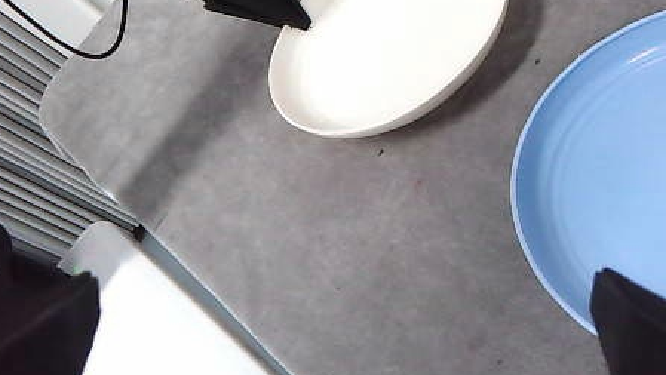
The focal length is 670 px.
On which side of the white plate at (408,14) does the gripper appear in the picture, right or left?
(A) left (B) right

A

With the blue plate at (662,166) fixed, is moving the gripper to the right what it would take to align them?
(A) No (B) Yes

B

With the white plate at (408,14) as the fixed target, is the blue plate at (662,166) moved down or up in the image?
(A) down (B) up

B

